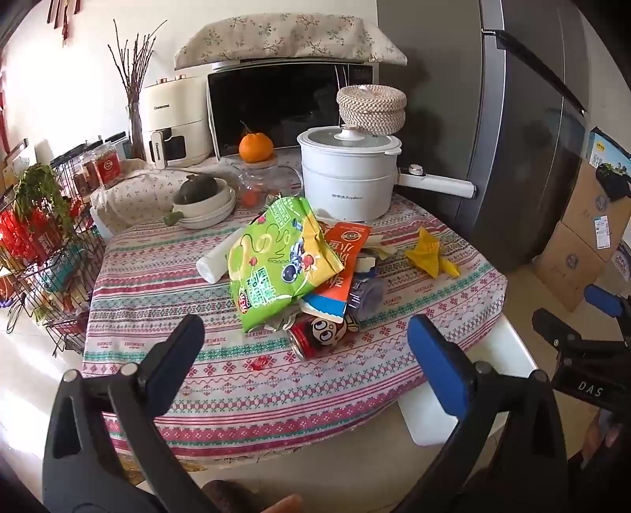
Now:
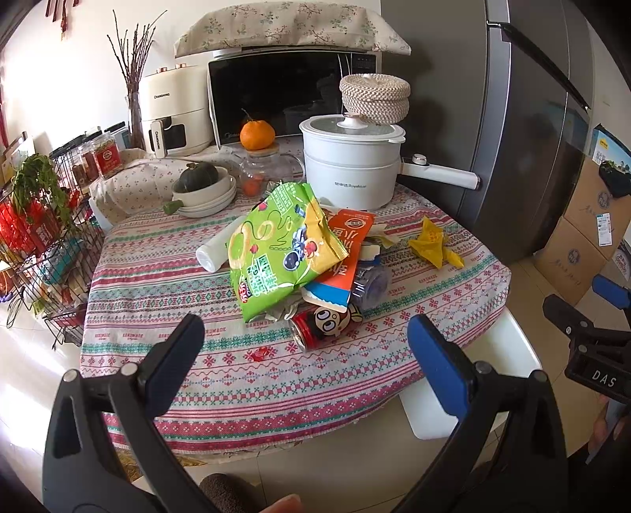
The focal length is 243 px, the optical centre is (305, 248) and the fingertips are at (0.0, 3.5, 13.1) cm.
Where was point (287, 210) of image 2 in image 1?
[285, 223]
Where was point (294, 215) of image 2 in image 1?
[292, 228]
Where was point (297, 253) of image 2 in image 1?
[295, 266]
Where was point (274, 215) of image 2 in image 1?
[272, 228]
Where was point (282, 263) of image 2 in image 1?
[280, 276]
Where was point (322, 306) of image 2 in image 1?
[319, 317]
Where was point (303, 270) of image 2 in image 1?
[301, 283]
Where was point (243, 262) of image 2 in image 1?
[242, 274]
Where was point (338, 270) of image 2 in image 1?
[334, 282]
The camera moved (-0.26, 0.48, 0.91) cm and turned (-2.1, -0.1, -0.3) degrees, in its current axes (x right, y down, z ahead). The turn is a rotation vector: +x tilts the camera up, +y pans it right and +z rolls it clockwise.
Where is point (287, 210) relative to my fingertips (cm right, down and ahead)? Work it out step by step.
Same point in image 1: (285, 223)
Lens distortion: small
Without the rotation = (285, 223) rotated by (2.1, 0.1, 0.3) degrees = (285, 214)
Shift in y = 214 - 210 = 4 px, too small to triangulate
Depth by eye: about 30.2 cm
Right of the camera = (x - centre x) * depth / focal length = (287 - 305) * 30.2 / 243 = -2.2 cm
Down from the camera = (y - centre y) * depth / focal length = (210 - 248) * 30.2 / 243 = -4.7 cm
From the fingertips = (right, down, depth) - fingertips = (-2.2, -4.7, 30.2) - (0.0, 3.5, 13.1) = (-2.2, -8.2, 17.1) cm
Between the fingers? no
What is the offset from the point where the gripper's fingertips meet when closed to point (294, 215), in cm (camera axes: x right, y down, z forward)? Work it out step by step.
Same point in image 1: (292, 228)
Lens distortion: small
Without the rotation = (292, 228) rotated by (2.1, 0.1, 0.3) degrees = (293, 219)
Shift in y = 219 - 215 = 4 px, too small to triangulate
Depth by eye: about 29.2 cm
Right of the camera = (x - centre x) * depth / focal length = (294 - 305) * 29.2 / 243 = -1.3 cm
Down from the camera = (y - centre y) * depth / focal length = (215 - 248) * 29.2 / 243 = -4.0 cm
From the fingertips = (right, down, depth) - fingertips = (-1.3, -4.0, 29.2) - (0.0, 3.5, 13.1) = (-1.3, -7.5, 16.1) cm
Between the fingers? no
